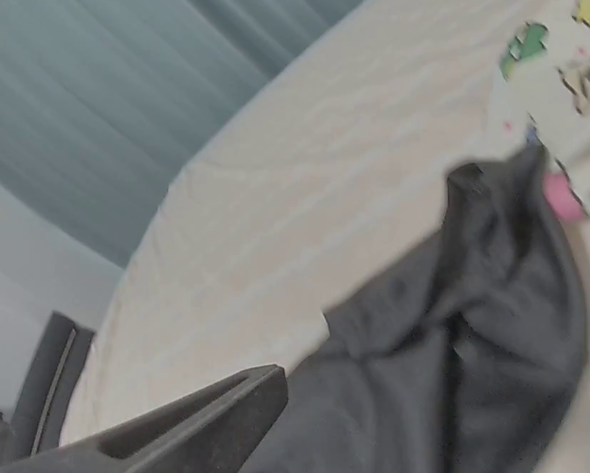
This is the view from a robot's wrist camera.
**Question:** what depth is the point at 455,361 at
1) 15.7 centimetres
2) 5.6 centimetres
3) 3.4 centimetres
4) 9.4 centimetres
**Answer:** 1)

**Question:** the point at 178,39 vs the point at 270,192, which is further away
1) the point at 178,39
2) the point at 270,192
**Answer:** 1)

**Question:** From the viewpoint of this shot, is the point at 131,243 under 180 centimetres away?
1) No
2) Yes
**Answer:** 1)

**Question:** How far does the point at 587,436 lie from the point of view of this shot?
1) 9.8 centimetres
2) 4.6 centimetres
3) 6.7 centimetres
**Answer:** 1)

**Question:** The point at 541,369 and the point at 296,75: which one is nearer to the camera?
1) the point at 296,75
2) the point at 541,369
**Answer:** 2)

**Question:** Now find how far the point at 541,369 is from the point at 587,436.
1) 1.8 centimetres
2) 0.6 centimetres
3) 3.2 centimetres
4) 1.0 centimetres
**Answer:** 3)

